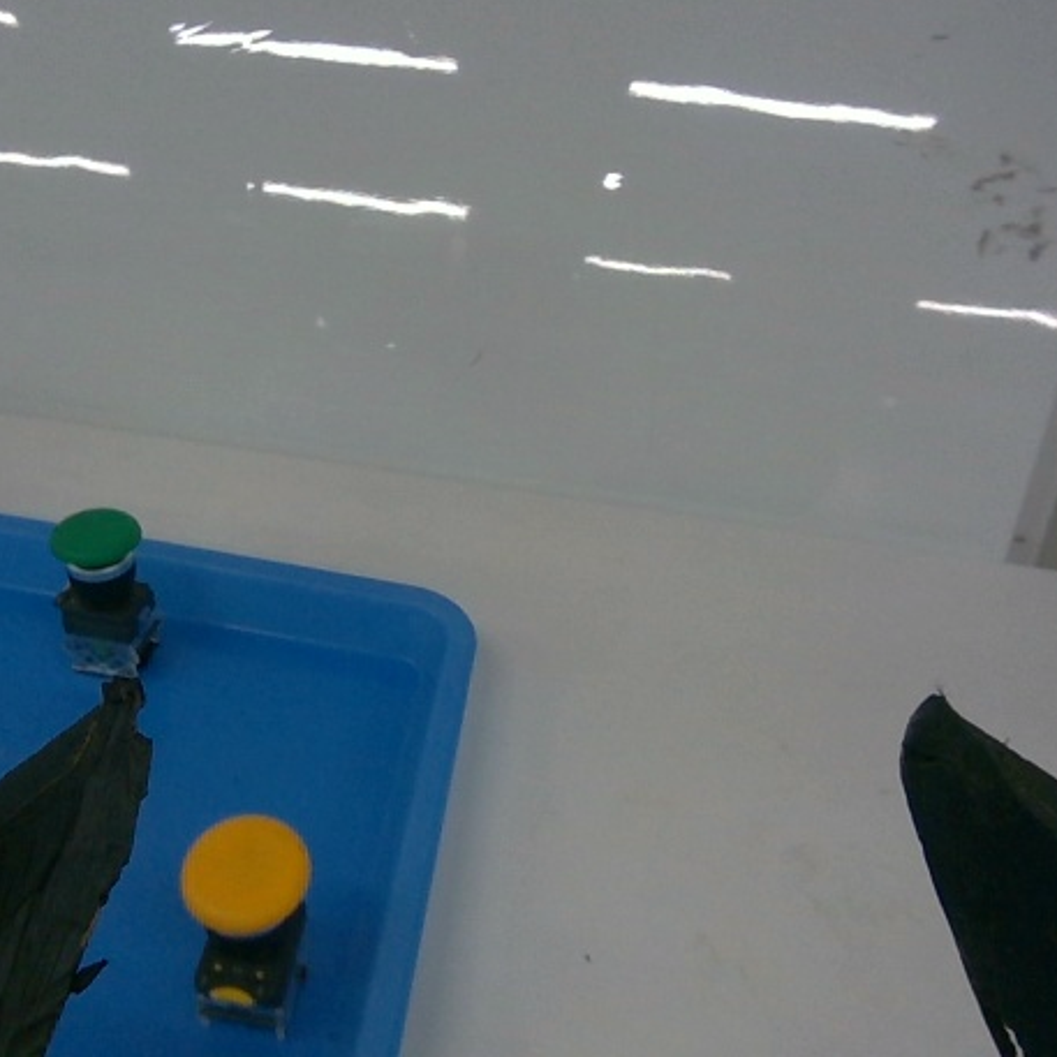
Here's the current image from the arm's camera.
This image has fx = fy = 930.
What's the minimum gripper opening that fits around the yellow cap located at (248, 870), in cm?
Roughly 3.7 centimetres
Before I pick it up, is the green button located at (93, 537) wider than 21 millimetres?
Yes
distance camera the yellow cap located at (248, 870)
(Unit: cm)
Roughly 27.7 centimetres
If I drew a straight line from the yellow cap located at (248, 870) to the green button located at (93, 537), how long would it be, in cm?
Roughly 18.0 centimetres
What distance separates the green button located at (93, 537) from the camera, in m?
Roughly 0.398 metres
